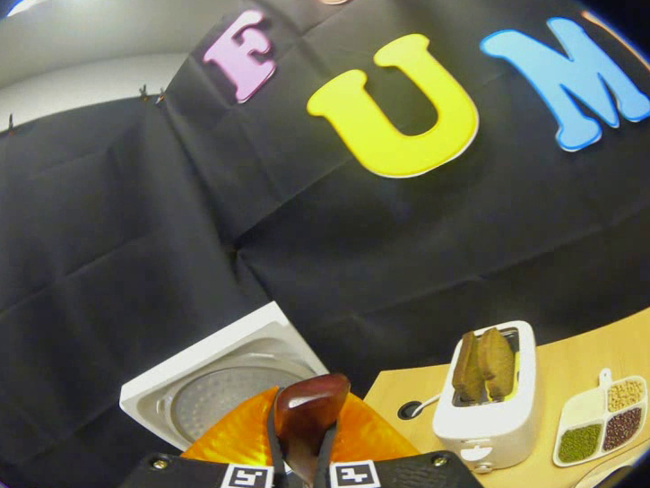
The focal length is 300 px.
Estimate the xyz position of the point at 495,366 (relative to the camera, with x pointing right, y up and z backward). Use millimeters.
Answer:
(206, -156, -264)

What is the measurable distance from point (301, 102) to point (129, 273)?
68.7 centimetres

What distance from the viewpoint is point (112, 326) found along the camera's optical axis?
67.2 cm

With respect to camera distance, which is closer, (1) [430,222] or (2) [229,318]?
(1) [430,222]

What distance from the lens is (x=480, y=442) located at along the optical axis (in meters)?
0.21

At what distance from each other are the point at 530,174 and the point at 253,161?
61.6 centimetres

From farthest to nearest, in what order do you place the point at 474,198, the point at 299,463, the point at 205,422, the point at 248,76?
the point at 248,76
the point at 474,198
the point at 205,422
the point at 299,463

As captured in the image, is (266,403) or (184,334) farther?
(184,334)

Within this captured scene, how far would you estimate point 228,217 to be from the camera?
727mm

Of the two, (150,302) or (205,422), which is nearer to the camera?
(205,422)

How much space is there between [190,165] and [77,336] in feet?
2.42

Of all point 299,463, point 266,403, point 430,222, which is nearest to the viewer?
point 299,463

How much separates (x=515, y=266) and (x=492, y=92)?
0.38 metres

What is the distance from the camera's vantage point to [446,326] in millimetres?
582

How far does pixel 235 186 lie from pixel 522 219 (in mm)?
653

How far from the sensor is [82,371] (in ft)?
1.97

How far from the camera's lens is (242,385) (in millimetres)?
249

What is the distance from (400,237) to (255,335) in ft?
1.40

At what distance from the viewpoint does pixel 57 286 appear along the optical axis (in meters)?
0.63

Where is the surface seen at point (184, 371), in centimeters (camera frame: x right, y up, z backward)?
(-12.5, -13.0, -21.2)

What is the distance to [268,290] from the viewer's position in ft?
2.56

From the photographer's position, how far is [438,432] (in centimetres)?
25.2

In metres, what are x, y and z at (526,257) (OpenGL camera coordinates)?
(0.391, -0.021, -0.452)
